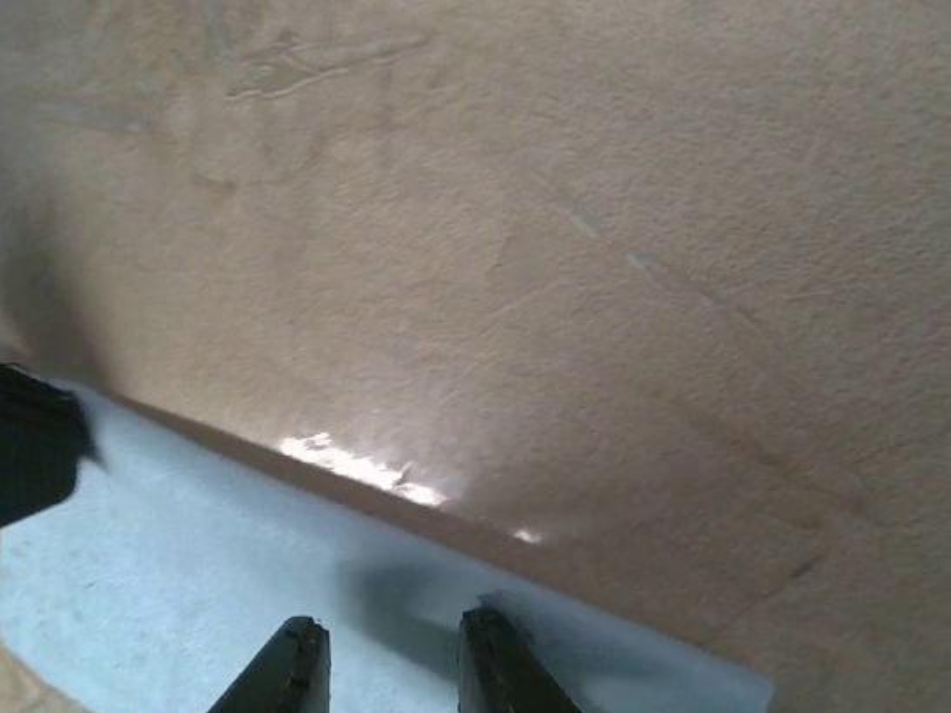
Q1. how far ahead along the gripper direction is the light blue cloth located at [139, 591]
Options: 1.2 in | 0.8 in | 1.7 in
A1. 1.2 in

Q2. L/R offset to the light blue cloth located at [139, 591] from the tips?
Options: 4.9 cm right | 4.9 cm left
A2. 4.9 cm left

